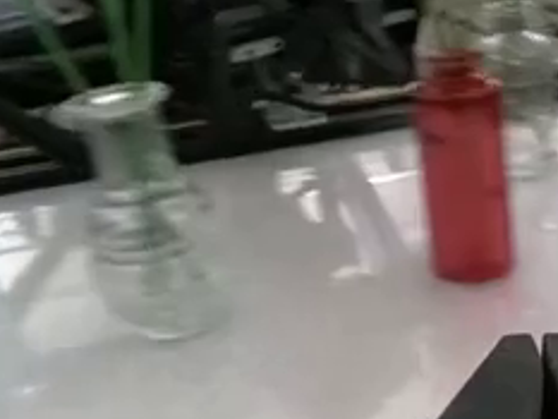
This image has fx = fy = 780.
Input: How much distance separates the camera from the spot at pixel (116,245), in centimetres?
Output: 45.1 cm
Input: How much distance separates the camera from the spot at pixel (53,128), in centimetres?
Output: 77.5 cm
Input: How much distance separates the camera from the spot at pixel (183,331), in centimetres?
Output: 46.3 cm
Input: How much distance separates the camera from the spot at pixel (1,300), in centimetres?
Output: 55.8 cm
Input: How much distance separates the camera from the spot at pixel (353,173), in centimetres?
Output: 65.9 cm
